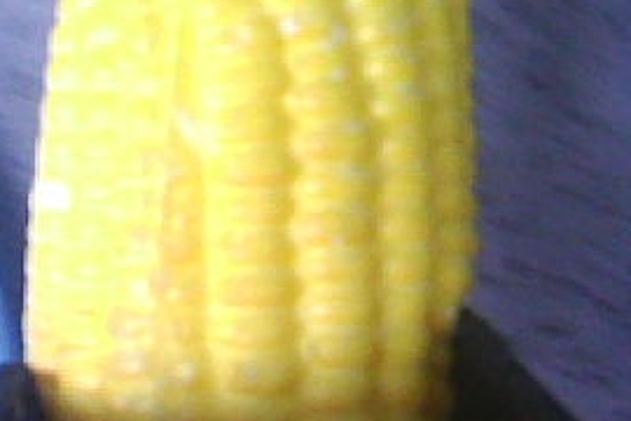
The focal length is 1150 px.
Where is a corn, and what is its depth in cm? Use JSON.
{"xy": [251, 263], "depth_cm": 9.6}
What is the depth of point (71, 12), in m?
0.109
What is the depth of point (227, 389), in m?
0.094
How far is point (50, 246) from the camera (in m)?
0.104
